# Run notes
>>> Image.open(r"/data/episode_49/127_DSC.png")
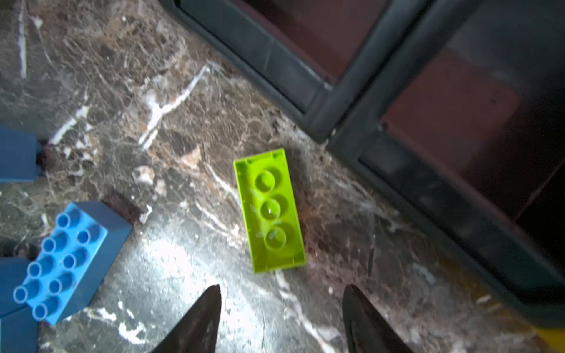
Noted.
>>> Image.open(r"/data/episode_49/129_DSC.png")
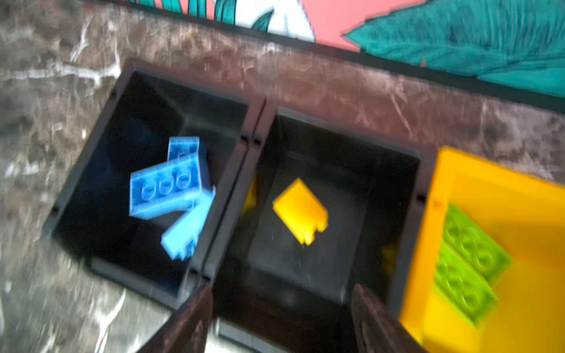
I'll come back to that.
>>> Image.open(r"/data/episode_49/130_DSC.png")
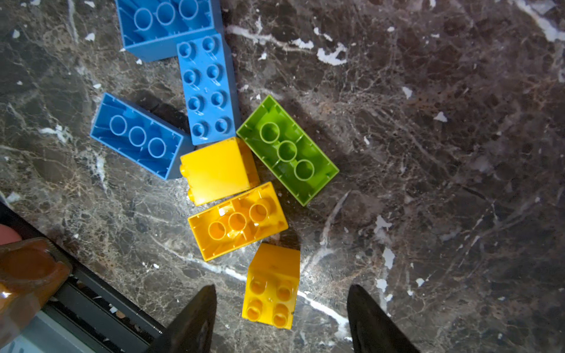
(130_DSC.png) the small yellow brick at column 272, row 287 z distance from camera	11.9 cm.
